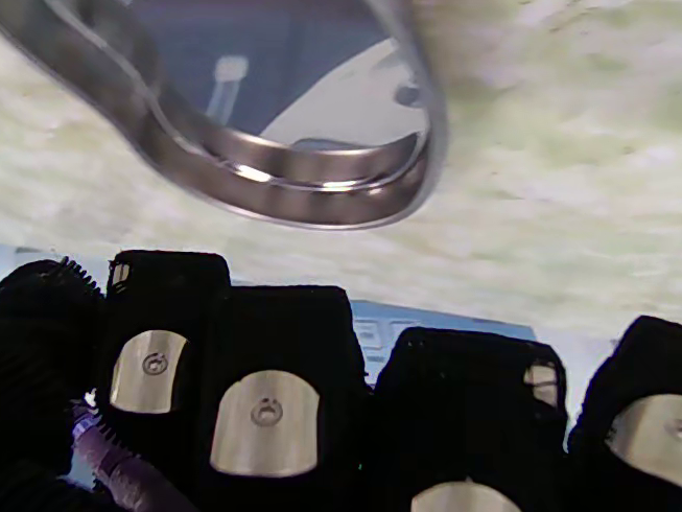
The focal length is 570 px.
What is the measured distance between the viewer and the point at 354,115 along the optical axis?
0.713ft

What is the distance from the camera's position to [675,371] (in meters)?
0.075

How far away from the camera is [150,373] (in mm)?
80

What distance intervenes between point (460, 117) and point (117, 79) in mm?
126

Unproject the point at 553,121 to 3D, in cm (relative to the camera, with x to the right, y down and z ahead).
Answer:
(6.8, -4.3, 19.4)

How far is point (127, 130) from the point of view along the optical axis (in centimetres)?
22.1

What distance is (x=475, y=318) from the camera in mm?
549

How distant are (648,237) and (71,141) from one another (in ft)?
0.940

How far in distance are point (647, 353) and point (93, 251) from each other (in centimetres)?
56.9

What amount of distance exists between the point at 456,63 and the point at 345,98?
4.7cm

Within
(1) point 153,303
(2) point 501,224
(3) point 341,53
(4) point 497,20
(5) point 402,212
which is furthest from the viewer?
(2) point 501,224

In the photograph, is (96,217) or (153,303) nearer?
(153,303)

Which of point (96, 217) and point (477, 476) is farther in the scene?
point (96, 217)

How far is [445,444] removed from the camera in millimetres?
66

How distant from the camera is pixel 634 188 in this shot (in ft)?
0.739

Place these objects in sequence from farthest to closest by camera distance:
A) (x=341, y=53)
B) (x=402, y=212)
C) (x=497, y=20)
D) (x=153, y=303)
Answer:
1. (x=402, y=212)
2. (x=341, y=53)
3. (x=497, y=20)
4. (x=153, y=303)

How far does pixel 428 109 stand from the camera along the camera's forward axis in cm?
17.2

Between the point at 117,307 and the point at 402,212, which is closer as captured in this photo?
the point at 117,307

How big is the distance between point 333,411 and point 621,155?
174 millimetres

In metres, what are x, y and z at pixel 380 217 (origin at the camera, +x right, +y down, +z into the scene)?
(0.017, -0.017, 0.257)

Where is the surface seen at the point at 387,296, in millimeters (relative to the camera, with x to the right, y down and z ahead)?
(41, 36, 513)

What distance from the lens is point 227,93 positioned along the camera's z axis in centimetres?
22.2

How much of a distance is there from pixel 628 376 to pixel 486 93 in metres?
0.126
